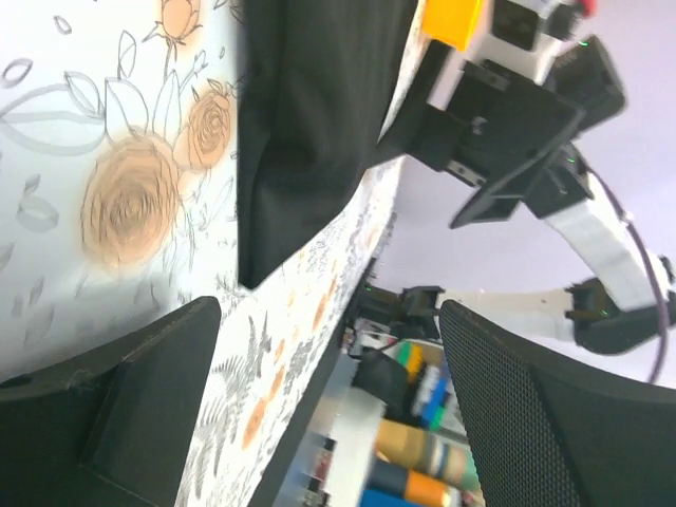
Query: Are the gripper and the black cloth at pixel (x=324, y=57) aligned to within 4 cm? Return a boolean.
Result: False
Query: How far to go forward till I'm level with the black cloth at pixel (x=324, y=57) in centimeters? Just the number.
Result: 7.3
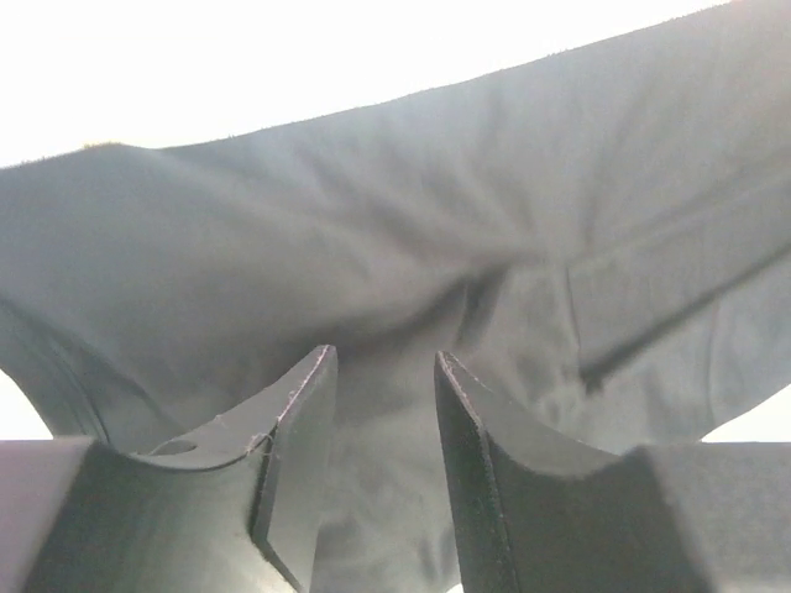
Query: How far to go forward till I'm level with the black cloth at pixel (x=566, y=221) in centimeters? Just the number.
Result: 9.4
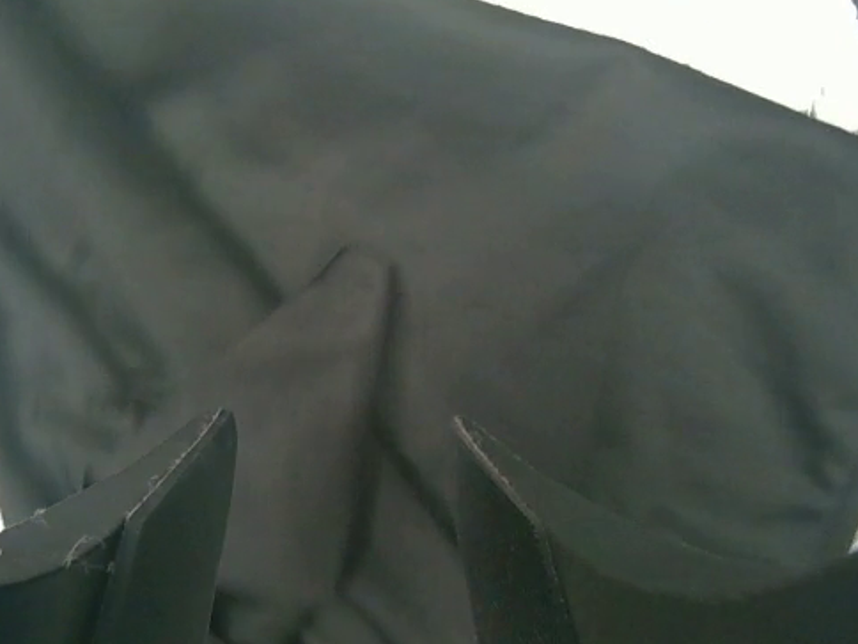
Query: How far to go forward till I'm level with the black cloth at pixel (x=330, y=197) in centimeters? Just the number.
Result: 10.5
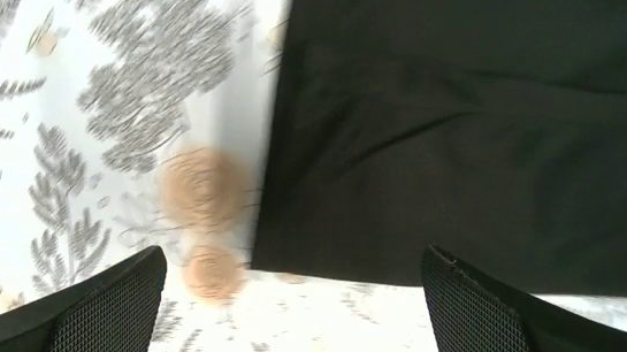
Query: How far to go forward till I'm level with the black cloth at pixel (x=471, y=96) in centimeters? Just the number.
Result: 8.6
